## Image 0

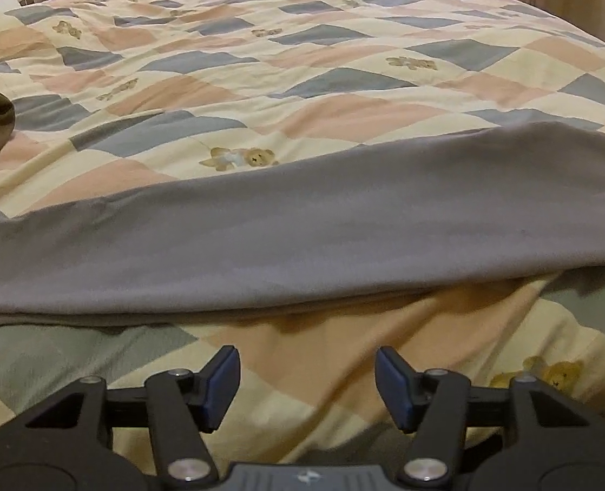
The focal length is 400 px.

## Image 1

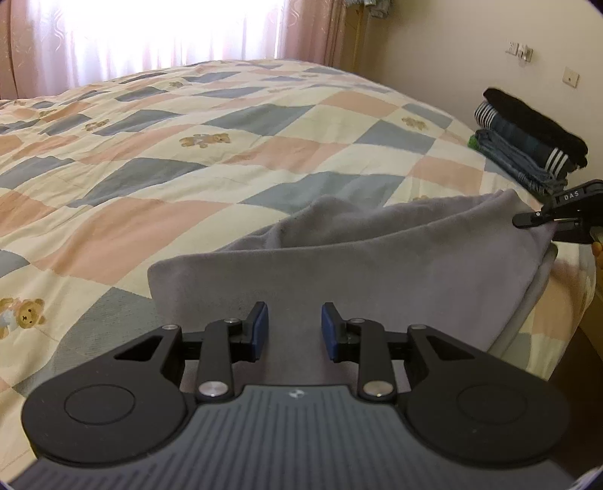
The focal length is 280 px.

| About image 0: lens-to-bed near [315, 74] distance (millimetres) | 583 |
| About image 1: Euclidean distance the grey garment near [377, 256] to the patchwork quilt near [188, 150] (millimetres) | 327 |
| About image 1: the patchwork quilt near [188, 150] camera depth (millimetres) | 398 |
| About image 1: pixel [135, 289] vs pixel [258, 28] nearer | pixel [135, 289] |
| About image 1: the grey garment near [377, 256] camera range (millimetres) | 231 |
